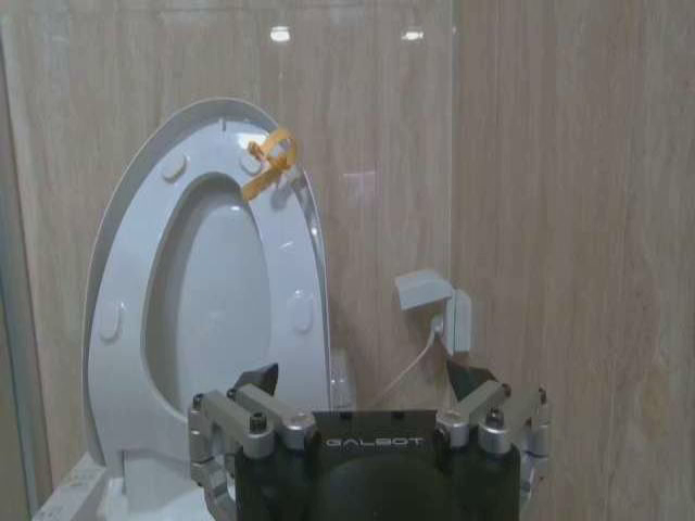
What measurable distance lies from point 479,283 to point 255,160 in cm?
46.0

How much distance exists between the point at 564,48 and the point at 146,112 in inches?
33.75

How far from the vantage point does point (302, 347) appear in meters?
0.527

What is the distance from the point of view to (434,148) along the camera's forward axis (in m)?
0.868

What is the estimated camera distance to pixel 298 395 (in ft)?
1.727

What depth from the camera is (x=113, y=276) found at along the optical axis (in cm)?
55.0

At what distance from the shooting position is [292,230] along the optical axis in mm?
557

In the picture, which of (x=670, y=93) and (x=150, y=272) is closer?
(x=670, y=93)

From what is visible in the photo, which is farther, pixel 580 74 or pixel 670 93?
pixel 580 74

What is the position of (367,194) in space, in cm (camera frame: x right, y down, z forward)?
(3.4, -13.0, 87.5)

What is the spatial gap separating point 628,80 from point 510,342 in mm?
330

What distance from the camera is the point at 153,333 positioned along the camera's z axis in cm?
56.1

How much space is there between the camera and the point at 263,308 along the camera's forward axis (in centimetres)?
59.4

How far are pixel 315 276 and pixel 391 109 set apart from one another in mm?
457

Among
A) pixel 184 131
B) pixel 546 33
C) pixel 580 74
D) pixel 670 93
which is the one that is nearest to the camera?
pixel 670 93

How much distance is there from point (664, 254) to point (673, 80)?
10.8 centimetres

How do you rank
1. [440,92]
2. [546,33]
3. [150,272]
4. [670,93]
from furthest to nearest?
[440,92] → [150,272] → [546,33] → [670,93]

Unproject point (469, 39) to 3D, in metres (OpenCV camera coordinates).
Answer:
(0.242, -0.353, 0.738)

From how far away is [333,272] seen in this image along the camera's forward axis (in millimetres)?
885

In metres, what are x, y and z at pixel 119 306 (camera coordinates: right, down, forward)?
(-0.361, 0.049, 0.540)

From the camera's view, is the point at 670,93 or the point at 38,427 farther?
the point at 38,427

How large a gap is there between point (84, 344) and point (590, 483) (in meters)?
0.698

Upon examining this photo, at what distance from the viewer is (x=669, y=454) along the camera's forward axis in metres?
0.298
